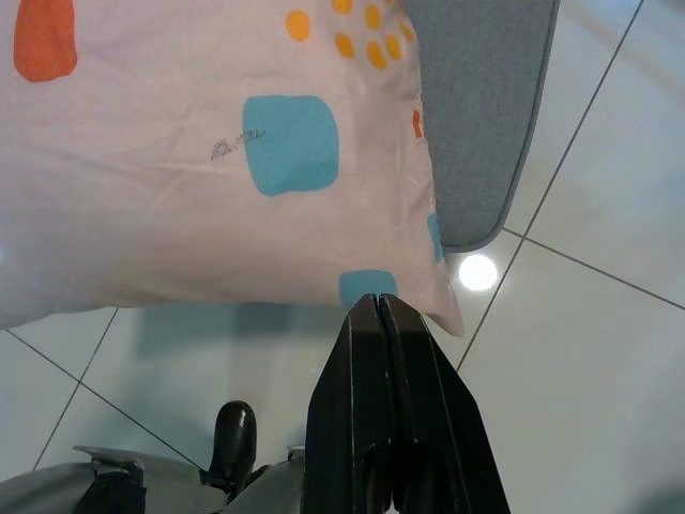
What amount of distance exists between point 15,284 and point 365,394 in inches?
9.39

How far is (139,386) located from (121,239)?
679mm

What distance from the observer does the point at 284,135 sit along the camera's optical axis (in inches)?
7.94

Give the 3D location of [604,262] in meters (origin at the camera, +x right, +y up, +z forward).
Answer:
(0.387, -0.019, 0.632)

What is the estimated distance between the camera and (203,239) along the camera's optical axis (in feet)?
0.70

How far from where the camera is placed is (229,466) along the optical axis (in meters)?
0.67

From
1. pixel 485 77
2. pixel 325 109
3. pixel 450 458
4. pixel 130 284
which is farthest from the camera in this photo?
pixel 485 77

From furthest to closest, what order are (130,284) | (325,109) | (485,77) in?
(485,77), (130,284), (325,109)

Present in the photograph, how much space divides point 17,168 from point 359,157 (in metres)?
0.17

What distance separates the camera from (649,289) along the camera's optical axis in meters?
0.61

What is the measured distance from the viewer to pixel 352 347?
3.26 inches

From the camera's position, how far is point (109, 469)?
434 mm

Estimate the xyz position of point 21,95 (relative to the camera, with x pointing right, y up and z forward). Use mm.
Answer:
(-151, 73, 204)

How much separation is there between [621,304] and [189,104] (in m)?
0.65

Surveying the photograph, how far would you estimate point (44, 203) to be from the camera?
21.0 centimetres

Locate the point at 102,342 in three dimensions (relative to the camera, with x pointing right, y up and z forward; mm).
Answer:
(-455, -175, 817)

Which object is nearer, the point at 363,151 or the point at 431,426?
the point at 431,426

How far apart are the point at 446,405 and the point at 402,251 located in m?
0.16

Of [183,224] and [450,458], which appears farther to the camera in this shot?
[183,224]

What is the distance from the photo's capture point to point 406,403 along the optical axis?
0.07m

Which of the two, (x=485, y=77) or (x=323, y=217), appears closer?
(x=323, y=217)

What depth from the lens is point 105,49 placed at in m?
0.20

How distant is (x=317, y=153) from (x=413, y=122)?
66mm
